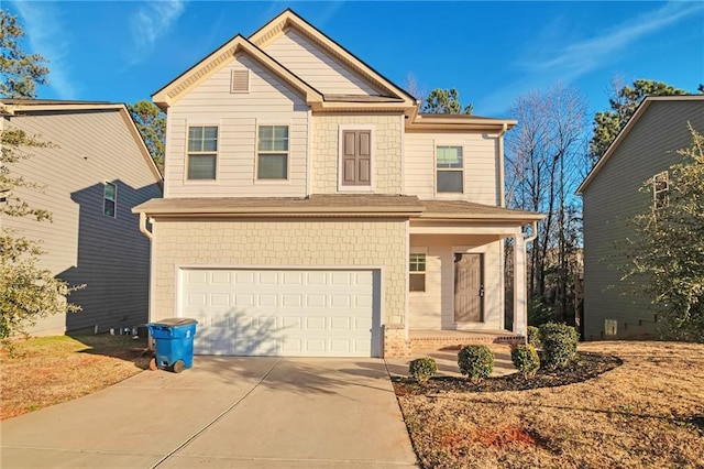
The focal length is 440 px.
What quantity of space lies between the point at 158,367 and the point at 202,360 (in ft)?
3.58

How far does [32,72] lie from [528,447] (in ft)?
46.3

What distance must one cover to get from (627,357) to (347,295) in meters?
6.03

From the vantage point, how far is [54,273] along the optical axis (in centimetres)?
1295

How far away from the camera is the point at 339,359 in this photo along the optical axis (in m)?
9.74

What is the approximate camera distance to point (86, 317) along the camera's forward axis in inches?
567

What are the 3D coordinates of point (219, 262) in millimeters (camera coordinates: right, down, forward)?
(-3079, 652, 10203)

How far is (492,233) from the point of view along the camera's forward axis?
10.9m

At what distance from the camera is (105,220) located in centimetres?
1565

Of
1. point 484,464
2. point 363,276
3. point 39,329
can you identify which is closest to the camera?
point 484,464

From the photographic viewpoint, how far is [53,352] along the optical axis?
1014 centimetres

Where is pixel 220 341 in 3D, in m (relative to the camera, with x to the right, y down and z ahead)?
(-3.02, 2.46, 10.09)

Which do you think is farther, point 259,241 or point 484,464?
point 259,241

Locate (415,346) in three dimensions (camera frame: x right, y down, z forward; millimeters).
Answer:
(1533, 2707, 10648)

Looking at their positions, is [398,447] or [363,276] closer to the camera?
[398,447]

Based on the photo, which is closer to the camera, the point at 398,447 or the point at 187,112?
the point at 398,447

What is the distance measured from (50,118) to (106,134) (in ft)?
8.37

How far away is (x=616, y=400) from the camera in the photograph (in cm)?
621

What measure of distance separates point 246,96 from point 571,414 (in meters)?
9.60

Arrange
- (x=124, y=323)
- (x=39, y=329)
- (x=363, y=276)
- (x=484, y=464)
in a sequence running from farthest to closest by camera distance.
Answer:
(x=124, y=323), (x=39, y=329), (x=363, y=276), (x=484, y=464)

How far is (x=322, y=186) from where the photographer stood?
11078mm

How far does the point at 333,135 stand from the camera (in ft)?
36.8

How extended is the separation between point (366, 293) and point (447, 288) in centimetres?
329
